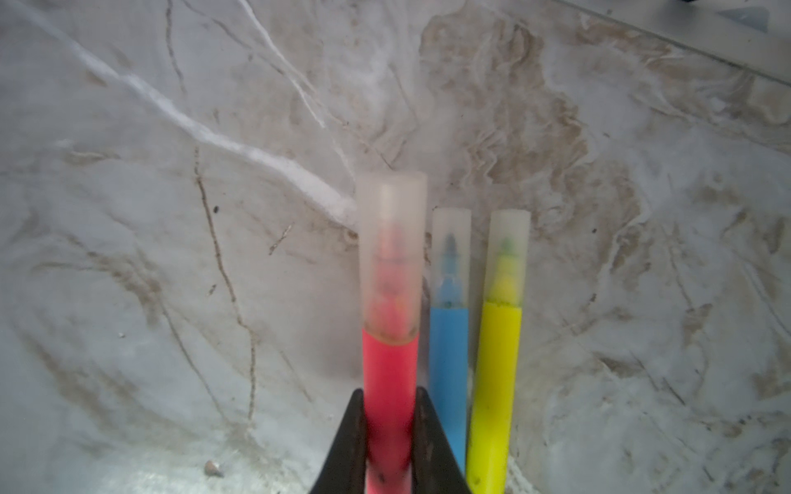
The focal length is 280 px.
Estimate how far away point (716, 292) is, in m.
0.132
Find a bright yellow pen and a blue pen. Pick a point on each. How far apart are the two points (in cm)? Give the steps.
Bright yellow pen: at (497, 363), depth ≈ 10.7 cm
Blue pen: at (448, 342), depth ≈ 10.4 cm
Gap in the image plane ≈ 2.1 cm
Depth gap = 10.7 − 10.4 = 0.3 cm
Straight-line distance = √(gap in the image plane² + depth gap²) = √(2.1² + 0.3²) = 2.1 cm
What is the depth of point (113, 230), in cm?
10.5
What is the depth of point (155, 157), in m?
0.107
